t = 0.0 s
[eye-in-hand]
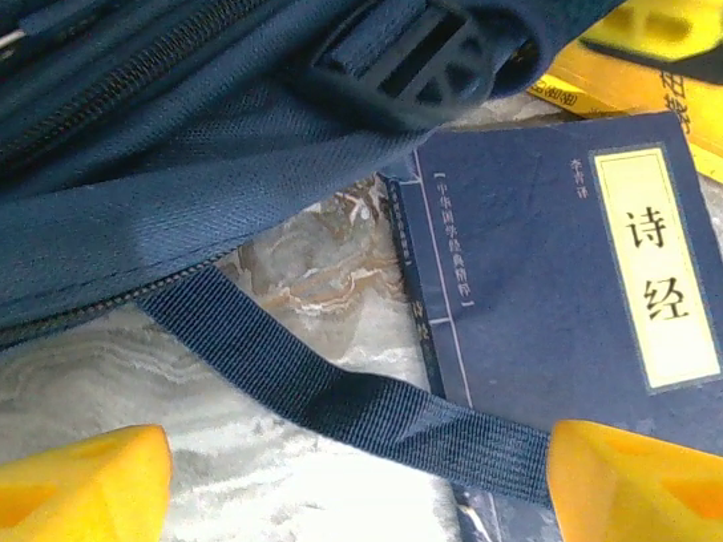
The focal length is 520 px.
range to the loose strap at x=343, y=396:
163mm
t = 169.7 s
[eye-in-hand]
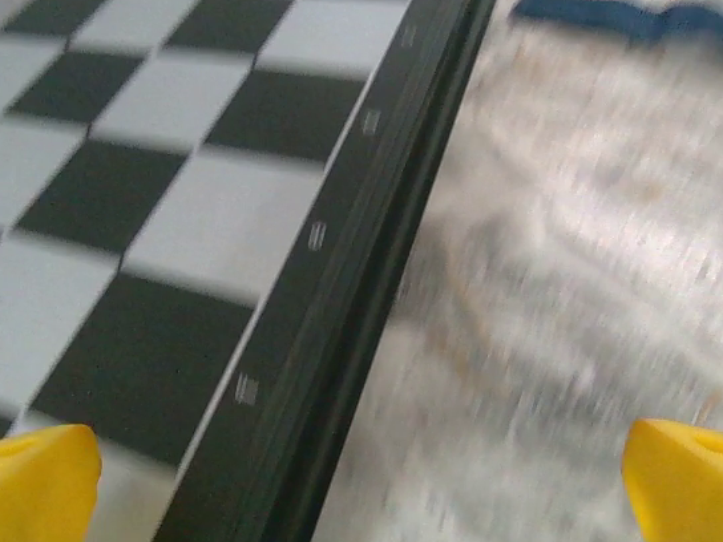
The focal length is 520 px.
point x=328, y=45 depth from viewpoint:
162mm
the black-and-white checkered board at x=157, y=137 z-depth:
150mm
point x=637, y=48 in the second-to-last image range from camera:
121mm
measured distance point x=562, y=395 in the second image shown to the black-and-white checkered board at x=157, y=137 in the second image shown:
134mm
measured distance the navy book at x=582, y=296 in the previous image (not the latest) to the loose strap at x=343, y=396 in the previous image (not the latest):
98mm
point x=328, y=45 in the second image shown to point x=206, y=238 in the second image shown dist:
77mm
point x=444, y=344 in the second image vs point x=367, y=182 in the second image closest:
Point x=367, y=182 in the second image
